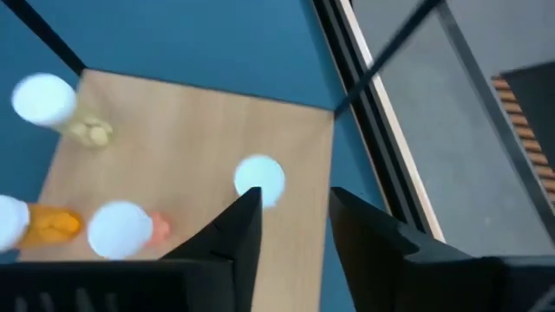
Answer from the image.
> Measuring in pixels up from the bottom edge of the photo, is the small white bottle at x=45, y=104 at a lesser height than the white cap at x=120, y=224?
no
> Nudging the white cap at x=120, y=224 sideways with fingers on its right side in the camera's view: away from the gripper or toward the gripper?
away from the gripper
> If objects were handed over in order from the top of the image to the bottom, which of the small white bottle at x=45, y=104 or the white cap at x=120, y=224 would be handed over first?
the small white bottle
